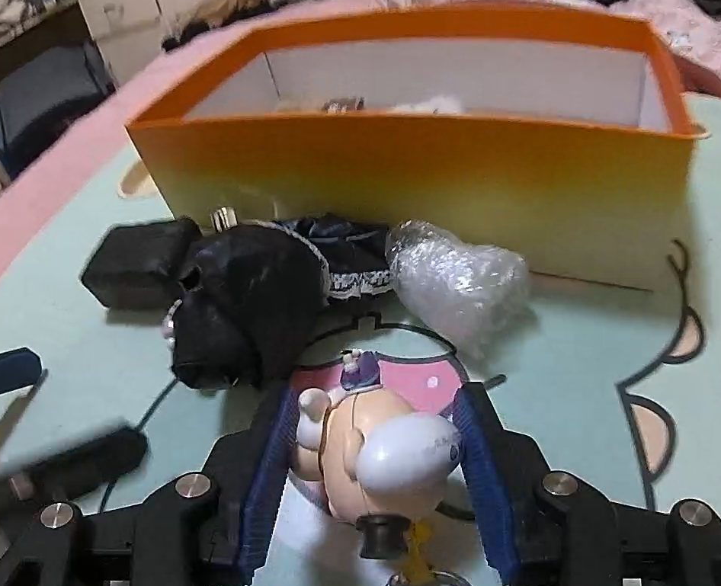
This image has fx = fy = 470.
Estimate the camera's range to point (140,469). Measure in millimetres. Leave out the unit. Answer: 148
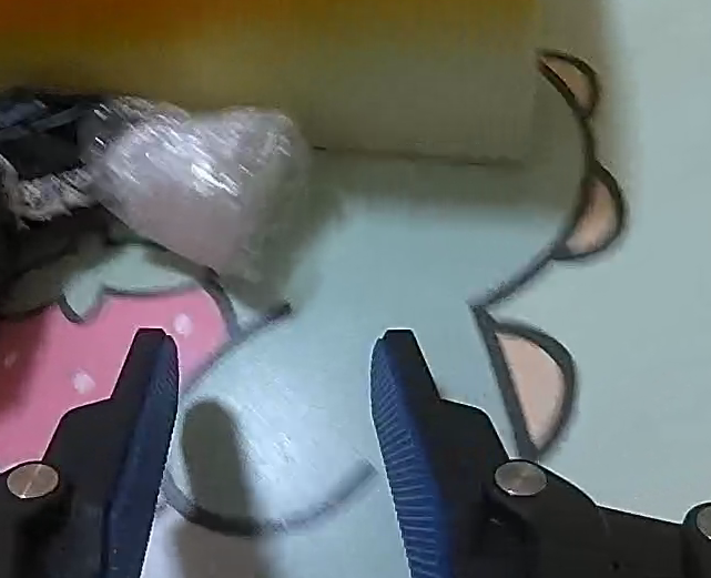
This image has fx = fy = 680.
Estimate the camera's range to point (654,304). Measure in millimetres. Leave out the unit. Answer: 139
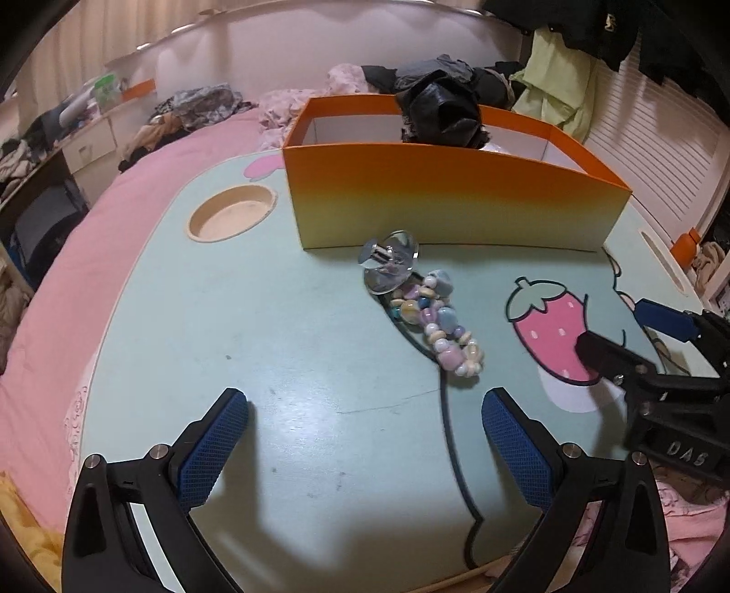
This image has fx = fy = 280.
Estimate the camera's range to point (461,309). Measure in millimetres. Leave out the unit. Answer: 142
